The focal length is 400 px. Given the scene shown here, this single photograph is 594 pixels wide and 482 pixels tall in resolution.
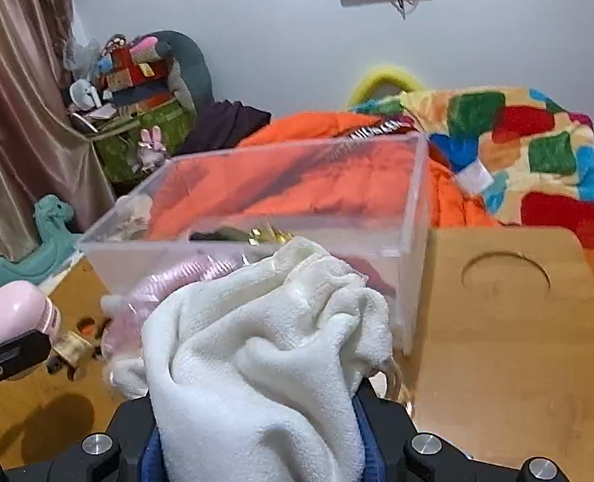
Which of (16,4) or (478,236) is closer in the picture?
(478,236)

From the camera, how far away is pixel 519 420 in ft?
0.59

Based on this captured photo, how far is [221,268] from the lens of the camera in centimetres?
22.0

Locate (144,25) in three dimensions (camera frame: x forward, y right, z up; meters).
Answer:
(1.870, -0.795, 1.200)

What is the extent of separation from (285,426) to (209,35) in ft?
6.90

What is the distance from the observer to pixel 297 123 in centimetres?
51.2

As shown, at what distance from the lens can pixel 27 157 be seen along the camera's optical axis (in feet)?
5.45

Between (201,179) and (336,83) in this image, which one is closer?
(201,179)

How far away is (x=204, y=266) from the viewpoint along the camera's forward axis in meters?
0.22

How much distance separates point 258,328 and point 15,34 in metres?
2.21

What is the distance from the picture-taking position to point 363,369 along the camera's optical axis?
3.84 inches

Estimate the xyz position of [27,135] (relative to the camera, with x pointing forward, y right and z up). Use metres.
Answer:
(1.625, -1.308, 0.551)

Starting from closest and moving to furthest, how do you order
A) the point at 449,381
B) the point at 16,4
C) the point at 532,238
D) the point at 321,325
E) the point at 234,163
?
the point at 321,325
the point at 449,381
the point at 532,238
the point at 234,163
the point at 16,4

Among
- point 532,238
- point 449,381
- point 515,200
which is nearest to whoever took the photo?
point 449,381

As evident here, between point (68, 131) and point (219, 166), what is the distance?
70.35 inches

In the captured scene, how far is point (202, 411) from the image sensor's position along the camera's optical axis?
0.08m

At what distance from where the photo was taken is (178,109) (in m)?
1.86

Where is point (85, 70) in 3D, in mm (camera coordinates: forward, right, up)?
(1879, -1144, 977)

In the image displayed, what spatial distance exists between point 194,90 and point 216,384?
6.466ft

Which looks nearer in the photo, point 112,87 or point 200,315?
point 200,315

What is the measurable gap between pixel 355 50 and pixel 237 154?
1.56 m

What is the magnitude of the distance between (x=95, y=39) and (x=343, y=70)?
147.0 centimetres

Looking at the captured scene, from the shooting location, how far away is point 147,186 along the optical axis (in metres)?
0.36
